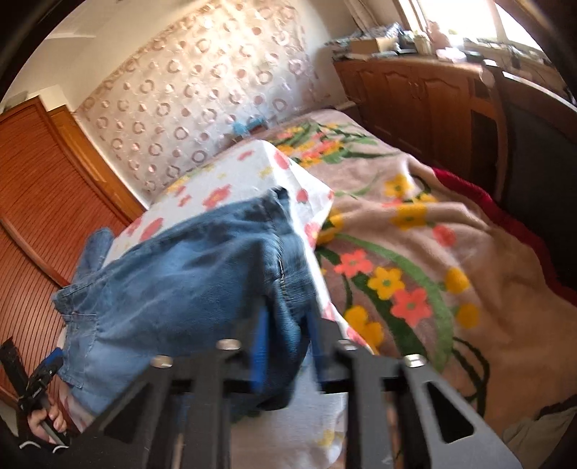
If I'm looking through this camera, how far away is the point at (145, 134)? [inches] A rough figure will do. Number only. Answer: 64
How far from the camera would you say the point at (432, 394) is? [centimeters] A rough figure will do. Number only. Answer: 5
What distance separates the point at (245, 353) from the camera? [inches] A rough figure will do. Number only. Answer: 3
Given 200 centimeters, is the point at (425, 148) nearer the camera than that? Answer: yep
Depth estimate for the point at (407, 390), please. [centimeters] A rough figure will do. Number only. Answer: 5
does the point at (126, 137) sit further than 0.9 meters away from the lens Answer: yep
